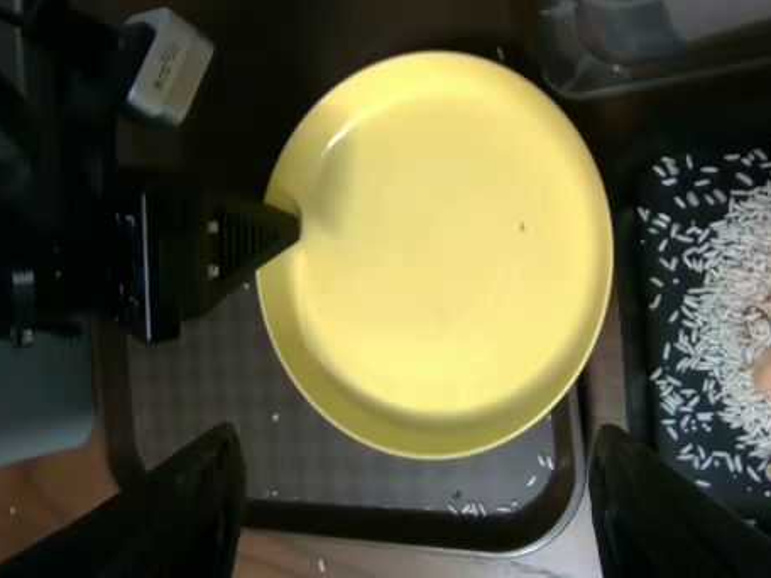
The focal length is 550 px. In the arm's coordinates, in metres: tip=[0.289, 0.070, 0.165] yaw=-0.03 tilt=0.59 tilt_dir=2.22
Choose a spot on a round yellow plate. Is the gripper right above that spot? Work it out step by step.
Round yellow plate: at (443, 247)
Spot straight below the gripper: (553, 355)
Error right in the picture: about -0.054 m
Error up in the picture: about 0.049 m
Picture right, in the arm's axes = (cos(yaw), sin(yaw)) = (cos(-0.03), sin(-0.03)) = (1.000, -0.030)
Picture up, in the arm's axes = (-sin(yaw), cos(yaw)) = (0.030, 1.000)
Move = error right * picture right + error up * picture up = -0.054 * (1.000, -0.030) + 0.049 * (0.030, 1.000) = (-0.053, 0.051) m
Target = tip + move = (0.289, 0.070) + (-0.053, 0.051) = (0.236, 0.121) m
Length of the move = sqrt((-0.053)^2 + 0.051^2) = 0.074 m
Lined up (within 0.02 m)? 0.074 >= 0.02, so no
